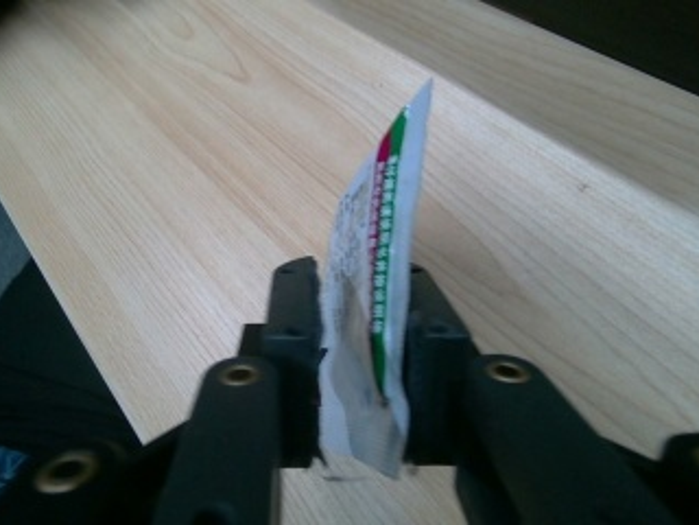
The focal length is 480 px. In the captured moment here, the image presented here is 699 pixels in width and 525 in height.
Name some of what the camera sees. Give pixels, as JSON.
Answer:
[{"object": "sachet", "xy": [374, 272]}]

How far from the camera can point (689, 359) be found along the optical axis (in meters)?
0.127

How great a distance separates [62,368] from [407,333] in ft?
0.901

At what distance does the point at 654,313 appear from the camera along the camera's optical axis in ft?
0.433

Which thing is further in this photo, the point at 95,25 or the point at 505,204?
the point at 95,25

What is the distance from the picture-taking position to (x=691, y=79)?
0.149 m

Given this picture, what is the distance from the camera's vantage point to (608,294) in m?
0.137

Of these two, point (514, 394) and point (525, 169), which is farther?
point (525, 169)

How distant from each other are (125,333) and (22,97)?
0.167 m

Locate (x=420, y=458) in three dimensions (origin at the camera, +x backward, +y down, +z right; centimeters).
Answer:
(-7.6, 3.1, 1.1)

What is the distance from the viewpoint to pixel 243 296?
0.166 meters

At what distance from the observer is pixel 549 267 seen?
0.143 metres

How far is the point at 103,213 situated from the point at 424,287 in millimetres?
164

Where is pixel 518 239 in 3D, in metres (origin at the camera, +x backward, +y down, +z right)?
(-0.148, -0.007, 0.051)

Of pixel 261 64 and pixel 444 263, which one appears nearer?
pixel 444 263

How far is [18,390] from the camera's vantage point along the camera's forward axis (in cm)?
27.7

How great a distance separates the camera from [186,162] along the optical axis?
195mm

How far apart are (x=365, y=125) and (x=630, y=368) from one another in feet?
0.371
